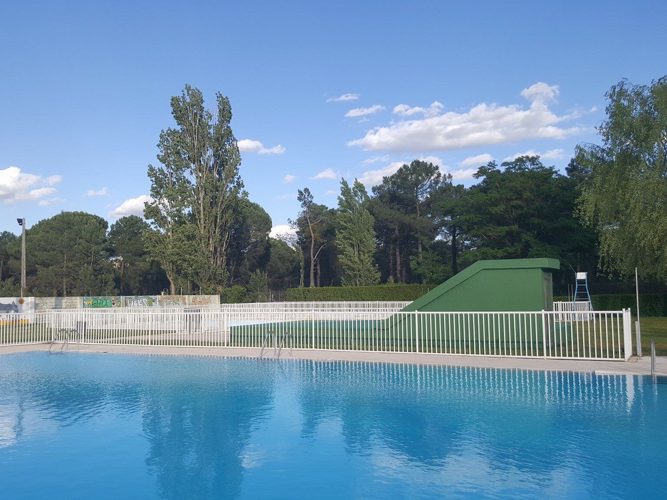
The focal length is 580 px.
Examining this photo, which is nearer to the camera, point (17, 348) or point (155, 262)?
point (17, 348)

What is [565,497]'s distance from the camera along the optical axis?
18.3ft

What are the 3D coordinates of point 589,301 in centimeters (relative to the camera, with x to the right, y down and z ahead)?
(1209, 245, 2779)

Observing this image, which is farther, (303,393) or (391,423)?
(303,393)

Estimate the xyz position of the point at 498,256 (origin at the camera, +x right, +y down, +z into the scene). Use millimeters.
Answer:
(11895, 455, 42288)

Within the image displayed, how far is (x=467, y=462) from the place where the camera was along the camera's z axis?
22.0 feet

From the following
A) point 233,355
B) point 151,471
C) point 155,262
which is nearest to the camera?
point 151,471

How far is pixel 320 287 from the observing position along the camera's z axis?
47.2 meters

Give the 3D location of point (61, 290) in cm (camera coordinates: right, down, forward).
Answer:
(-2946, 439, 6185)

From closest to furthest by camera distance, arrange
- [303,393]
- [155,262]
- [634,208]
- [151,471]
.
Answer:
[151,471]
[303,393]
[634,208]
[155,262]

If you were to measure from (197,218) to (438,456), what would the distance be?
37743mm

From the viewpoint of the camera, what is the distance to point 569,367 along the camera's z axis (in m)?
13.0

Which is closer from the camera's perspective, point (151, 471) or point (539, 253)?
point (151, 471)

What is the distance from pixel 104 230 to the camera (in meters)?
66.0

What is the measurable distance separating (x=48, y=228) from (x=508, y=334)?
67741 mm

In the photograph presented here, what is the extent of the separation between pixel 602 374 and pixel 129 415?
30.8ft

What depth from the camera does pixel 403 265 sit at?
2537 inches

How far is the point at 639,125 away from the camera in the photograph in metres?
23.6

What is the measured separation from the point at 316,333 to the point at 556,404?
1147 centimetres

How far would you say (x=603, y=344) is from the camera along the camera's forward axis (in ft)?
61.6

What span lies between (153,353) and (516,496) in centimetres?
1375

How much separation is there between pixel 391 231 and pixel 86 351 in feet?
158

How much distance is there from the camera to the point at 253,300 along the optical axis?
158ft
